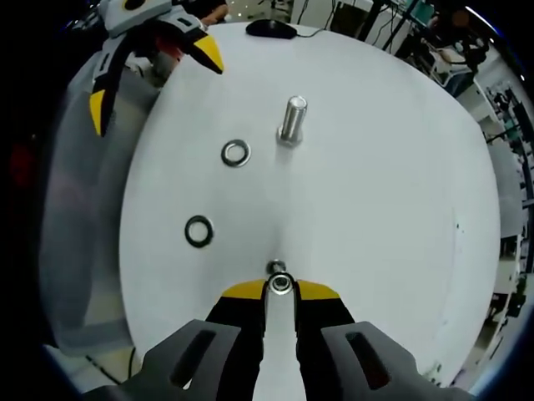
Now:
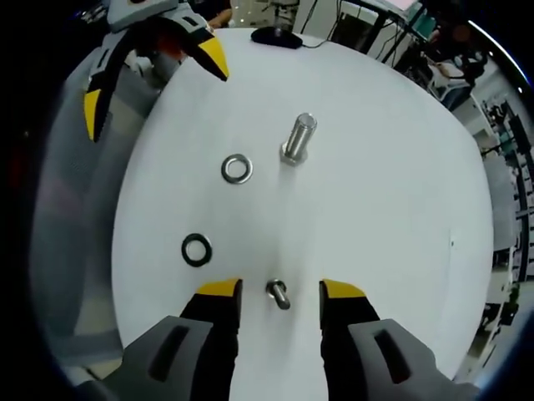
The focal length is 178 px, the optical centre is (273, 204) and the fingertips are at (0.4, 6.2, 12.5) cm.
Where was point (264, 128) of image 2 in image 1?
[261, 114]
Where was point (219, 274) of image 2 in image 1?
[222, 255]
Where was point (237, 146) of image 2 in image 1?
[235, 132]
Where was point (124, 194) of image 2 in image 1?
[131, 184]
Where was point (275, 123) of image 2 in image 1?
[271, 109]
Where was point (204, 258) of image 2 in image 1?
[206, 239]
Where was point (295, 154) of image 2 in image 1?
[291, 136]
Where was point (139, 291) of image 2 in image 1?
[146, 275]
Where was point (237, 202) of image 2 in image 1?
[236, 184]
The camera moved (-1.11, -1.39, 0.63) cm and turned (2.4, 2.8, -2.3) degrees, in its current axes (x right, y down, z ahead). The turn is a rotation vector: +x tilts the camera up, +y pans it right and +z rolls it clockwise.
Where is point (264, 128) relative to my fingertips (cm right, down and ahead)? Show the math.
Match in image 1: (261, 114)
Lens distortion: small
Corrected for the turn = (261, 114) rotated by (-2.4, -2.8, 2.3) degrees = (256, 122)
Parallax in x = 256 - 264 = -8 px, too small to triangulate
Depth ~ 20.7 cm
Right of the camera ~ -1.1 cm
Down from the camera ~ -9.4 cm
Offset = (right, down, depth) - fingertips = (-1.1, -9.4, 20.7) - (0.4, 6.2, 12.5) = (-1.5, -15.6, 8.2) cm
Between the fingers? no
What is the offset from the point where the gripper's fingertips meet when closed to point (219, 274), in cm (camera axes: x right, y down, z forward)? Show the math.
Match in image 1: (222, 255)
Lens distortion: too large to triangulate
Depth ~ 16.8 cm
Right of the camera ~ -5.6 cm
Down from the camera ~ 7.3 cm
Offset = (right, down, depth) - fingertips = (-5.6, 7.3, 16.8) - (0.4, 6.2, 12.5) = (-6.0, 1.1, 4.3) cm
Between the fingers? no
